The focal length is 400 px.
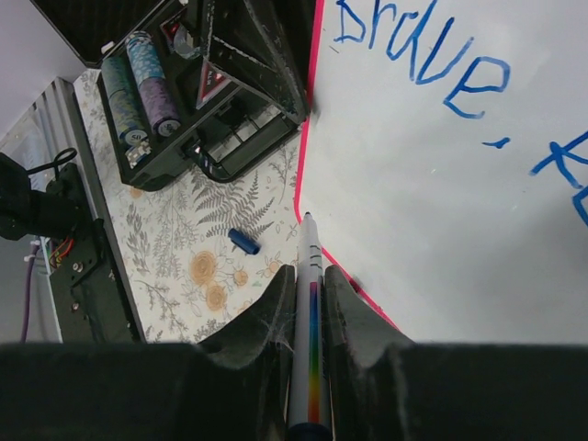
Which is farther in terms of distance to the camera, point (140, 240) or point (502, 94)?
point (140, 240)

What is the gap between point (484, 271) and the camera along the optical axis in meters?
0.213

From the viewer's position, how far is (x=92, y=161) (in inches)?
25.38

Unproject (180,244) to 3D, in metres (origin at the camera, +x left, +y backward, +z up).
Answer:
(0.139, -0.495, -0.030)

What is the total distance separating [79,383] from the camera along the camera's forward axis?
0.033 meters

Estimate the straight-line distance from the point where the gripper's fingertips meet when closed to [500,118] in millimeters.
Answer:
107

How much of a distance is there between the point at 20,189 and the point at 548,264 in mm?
579

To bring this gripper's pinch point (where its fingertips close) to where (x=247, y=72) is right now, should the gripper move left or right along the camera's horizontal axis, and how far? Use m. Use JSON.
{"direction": "left", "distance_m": 0.039}

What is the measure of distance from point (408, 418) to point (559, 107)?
0.523 feet

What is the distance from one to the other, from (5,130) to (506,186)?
91.6 cm

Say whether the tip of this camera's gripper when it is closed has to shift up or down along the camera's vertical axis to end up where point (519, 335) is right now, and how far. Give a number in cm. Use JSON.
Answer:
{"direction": "down", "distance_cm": 4.3}

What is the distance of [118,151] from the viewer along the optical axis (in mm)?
512

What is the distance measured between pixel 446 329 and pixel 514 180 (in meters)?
0.130

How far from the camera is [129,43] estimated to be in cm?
53.3

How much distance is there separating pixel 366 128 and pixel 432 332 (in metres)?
0.153

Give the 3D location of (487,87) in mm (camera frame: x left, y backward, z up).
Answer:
(-83, -167, 57)

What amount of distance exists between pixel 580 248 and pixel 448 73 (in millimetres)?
96

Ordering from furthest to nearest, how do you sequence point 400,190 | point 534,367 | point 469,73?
1. point 400,190
2. point 469,73
3. point 534,367

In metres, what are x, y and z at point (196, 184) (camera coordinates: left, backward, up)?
(0.122, -0.506, 0.045)

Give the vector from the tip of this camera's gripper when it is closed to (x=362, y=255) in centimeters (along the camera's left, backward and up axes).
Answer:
(-4.8, -16.2, -0.8)

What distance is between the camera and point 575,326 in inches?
7.10

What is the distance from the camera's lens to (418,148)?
0.214m

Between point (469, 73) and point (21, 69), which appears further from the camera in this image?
point (21, 69)

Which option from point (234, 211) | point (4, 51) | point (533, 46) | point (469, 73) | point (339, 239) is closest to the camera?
point (533, 46)

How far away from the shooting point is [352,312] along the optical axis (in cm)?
9.7

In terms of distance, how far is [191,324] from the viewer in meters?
0.457

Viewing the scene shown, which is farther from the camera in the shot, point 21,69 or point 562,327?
point 21,69
